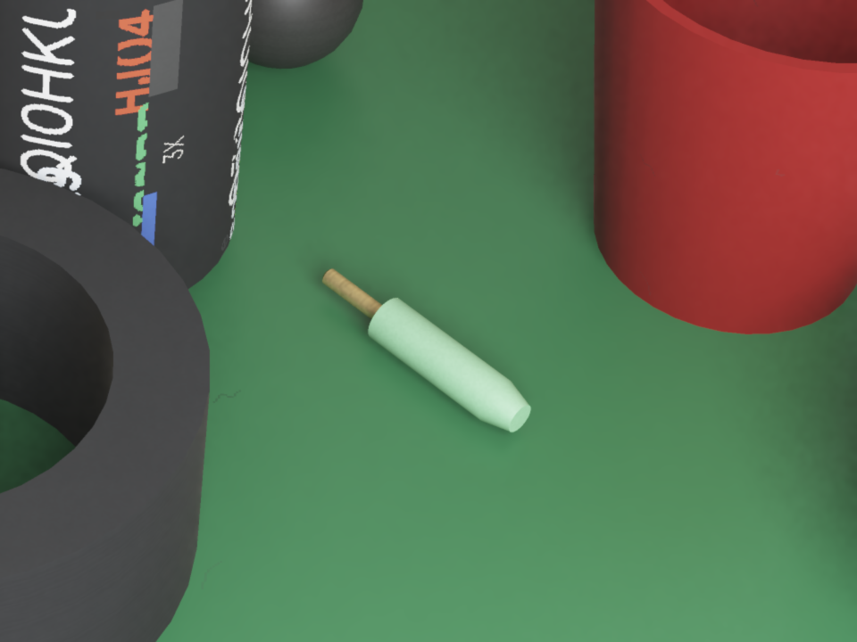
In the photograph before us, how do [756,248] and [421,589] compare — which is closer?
[421,589]

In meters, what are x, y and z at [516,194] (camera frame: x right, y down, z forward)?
(0.021, -0.030, 0.643)

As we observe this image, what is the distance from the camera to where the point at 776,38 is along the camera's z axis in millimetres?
641

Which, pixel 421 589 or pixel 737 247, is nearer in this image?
pixel 421 589

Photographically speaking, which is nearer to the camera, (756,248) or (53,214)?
(53,214)

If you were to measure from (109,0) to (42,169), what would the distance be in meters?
0.047

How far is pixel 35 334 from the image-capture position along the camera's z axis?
0.560 metres

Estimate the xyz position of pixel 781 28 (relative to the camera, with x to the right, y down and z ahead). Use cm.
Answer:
(8.3, -6.8, 63.9)

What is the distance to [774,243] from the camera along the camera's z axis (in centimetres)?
59.2

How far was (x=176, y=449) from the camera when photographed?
51.0cm

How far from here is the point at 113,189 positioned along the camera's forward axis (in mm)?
566

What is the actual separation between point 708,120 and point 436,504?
9.8 cm

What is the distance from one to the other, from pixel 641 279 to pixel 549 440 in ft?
0.167

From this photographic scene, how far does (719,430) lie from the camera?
59.7cm

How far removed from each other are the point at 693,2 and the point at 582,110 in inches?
1.89

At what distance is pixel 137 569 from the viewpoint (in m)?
0.512

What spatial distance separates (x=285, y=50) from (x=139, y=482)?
0.172 m

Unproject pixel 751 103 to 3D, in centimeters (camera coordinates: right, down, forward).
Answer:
(6.6, -4.4, 55.7)

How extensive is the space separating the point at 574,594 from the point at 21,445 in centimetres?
11.9

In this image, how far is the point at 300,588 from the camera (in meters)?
0.552

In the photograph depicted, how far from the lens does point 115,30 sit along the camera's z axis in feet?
1.757
